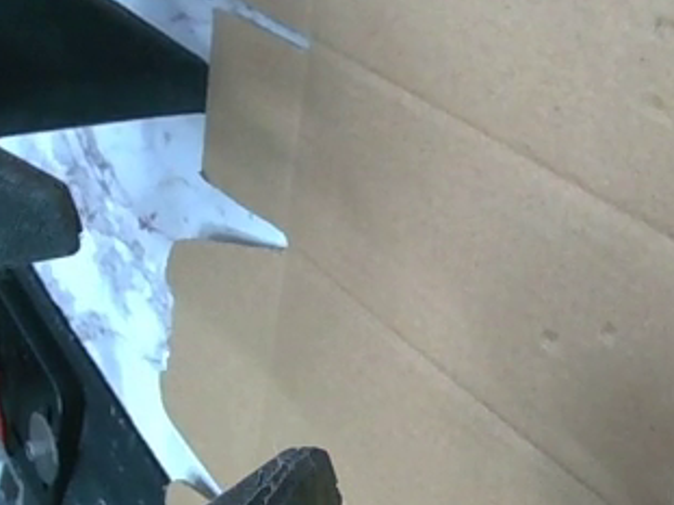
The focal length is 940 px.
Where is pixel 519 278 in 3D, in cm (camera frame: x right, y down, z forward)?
(3.4, 0.5, 17.4)

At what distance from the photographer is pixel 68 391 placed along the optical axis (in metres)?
0.392

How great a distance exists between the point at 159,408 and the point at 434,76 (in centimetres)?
17.6

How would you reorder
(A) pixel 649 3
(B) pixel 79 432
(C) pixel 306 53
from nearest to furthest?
(A) pixel 649 3, (C) pixel 306 53, (B) pixel 79 432

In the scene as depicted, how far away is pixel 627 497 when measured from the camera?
0.507 feet

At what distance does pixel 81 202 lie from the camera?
367 mm

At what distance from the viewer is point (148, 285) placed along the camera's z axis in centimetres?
32.3

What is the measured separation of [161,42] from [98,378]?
0.520 ft

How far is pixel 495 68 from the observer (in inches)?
6.93

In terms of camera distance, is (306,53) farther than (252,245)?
No

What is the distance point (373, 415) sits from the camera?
0.717ft

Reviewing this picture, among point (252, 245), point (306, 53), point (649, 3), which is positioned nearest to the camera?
point (649, 3)

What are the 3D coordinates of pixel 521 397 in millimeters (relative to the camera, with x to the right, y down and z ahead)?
(35, 28, 176)

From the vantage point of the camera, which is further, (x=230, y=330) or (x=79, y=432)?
(x=79, y=432)

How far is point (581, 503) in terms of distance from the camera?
0.164 meters

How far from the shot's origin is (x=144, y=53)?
0.261m

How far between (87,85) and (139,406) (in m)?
0.120

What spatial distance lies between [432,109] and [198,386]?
0.449 ft

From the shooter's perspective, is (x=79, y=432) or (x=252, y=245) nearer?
(x=252, y=245)

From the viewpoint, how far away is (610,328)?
157mm

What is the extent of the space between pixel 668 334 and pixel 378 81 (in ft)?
0.296

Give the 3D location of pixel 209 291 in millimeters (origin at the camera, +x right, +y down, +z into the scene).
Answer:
(-35, 12, 283)
